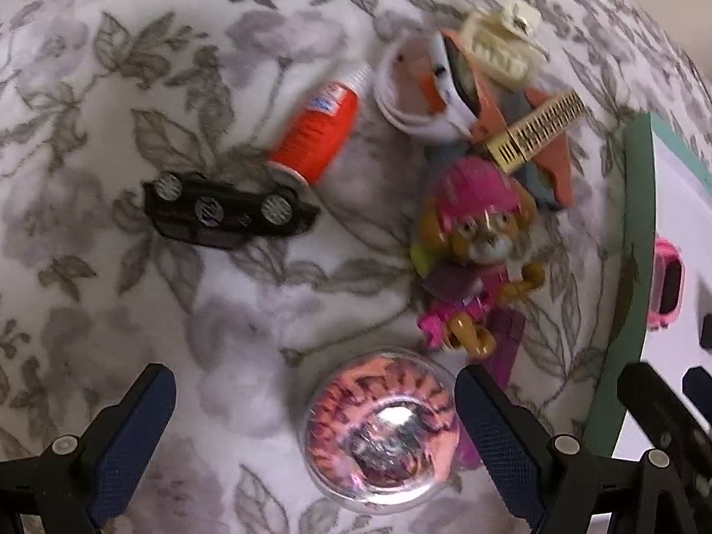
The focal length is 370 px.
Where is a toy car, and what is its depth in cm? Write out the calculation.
Location: (188, 207)
Edges: (223, 249), (233, 186)
Apparent size = √((233 − 223)² + (249 − 186)²) = 64 px
Actual size ≈ 2.5 cm
Depth = focal length × actual size ÷ apparent size = 370 × 2.5 ÷ 64 = 14.5 cm
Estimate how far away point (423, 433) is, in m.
0.132
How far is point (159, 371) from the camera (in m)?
0.100
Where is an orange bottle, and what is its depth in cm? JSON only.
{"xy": [319, 130], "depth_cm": 15.4}
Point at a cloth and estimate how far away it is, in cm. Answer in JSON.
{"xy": [148, 19], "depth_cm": 17.9}
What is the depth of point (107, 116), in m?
0.169
